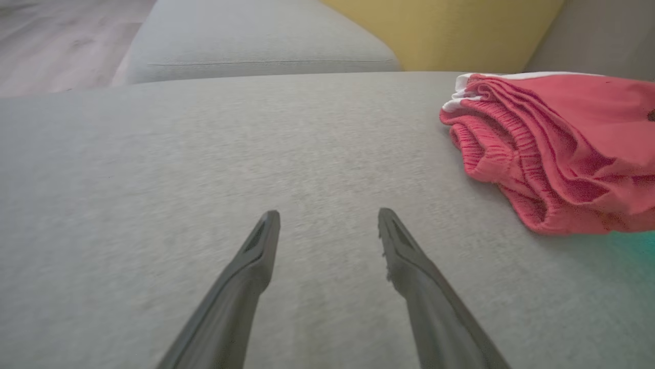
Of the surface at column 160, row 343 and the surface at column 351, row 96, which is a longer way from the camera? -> The surface at column 351, row 96
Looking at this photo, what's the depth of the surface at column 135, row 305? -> 0.104 meters
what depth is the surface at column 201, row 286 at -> 0.112 meters
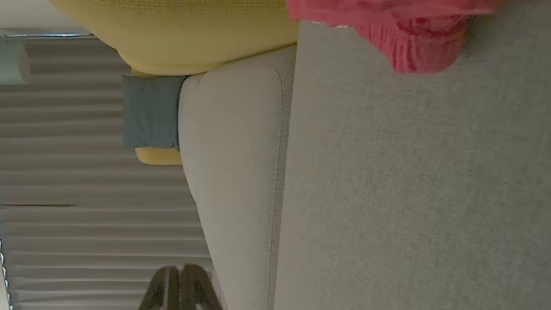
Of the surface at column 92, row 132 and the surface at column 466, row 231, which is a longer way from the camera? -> The surface at column 92, row 132
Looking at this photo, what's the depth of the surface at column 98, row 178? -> 3.654 meters
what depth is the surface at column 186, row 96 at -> 2.082 meters
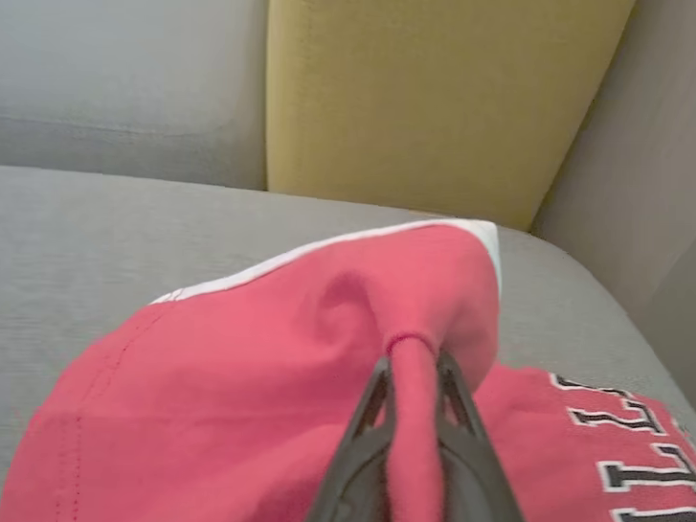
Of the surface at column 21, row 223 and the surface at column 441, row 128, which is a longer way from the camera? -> The surface at column 441, row 128
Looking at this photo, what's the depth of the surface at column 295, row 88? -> 0.454 meters
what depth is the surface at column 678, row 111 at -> 0.372 meters
